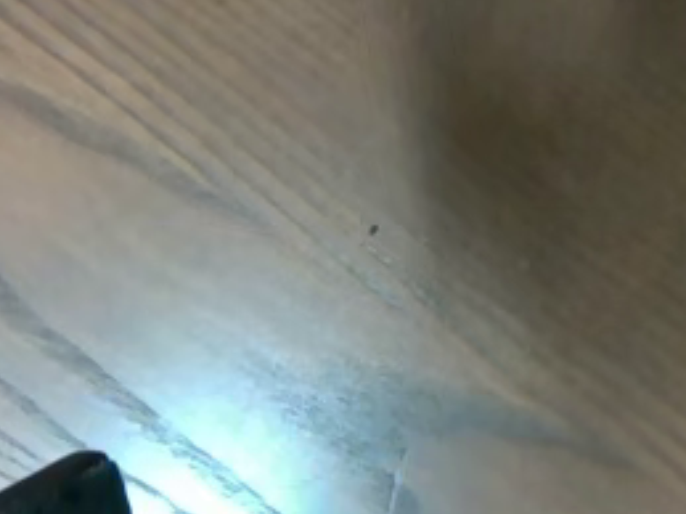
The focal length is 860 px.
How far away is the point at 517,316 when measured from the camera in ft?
0.917

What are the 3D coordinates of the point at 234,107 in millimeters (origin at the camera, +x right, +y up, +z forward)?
(-33, 48, 287)

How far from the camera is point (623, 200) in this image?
0.277 metres

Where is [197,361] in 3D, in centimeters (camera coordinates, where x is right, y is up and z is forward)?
(-4.3, -3.2, 28.8)

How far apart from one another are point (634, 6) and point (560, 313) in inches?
4.25

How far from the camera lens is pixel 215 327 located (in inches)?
11.30

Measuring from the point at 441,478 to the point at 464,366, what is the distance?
0.118 feet

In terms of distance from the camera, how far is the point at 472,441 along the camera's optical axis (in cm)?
28.1

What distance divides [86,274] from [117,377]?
0.033 meters

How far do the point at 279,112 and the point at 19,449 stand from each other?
0.128 metres

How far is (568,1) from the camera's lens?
278 mm

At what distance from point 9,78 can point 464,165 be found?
0.144 meters

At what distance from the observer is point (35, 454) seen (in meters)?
0.291

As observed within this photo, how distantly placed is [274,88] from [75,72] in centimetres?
6.1

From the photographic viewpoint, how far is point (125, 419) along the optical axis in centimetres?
28.9

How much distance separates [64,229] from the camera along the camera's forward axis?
291 mm

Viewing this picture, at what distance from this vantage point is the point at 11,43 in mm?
292

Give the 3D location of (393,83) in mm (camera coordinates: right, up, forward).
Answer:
(17, 57, 283)
